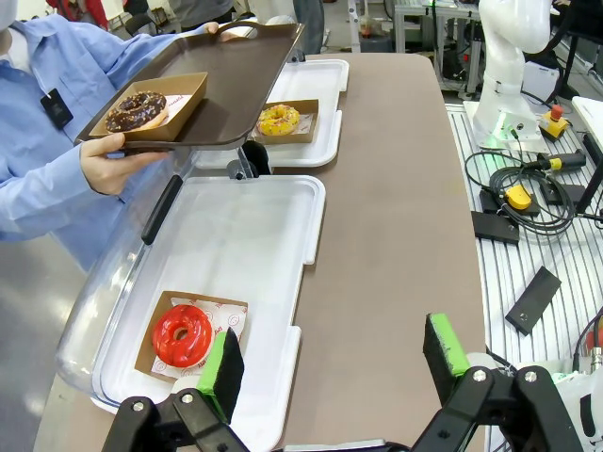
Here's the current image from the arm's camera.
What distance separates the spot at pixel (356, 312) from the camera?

46.7 cm

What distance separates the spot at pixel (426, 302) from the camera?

46.8 cm

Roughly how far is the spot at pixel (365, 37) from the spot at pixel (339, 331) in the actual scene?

274.3 cm

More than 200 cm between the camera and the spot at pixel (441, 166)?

no

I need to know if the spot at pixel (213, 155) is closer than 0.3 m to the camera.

no

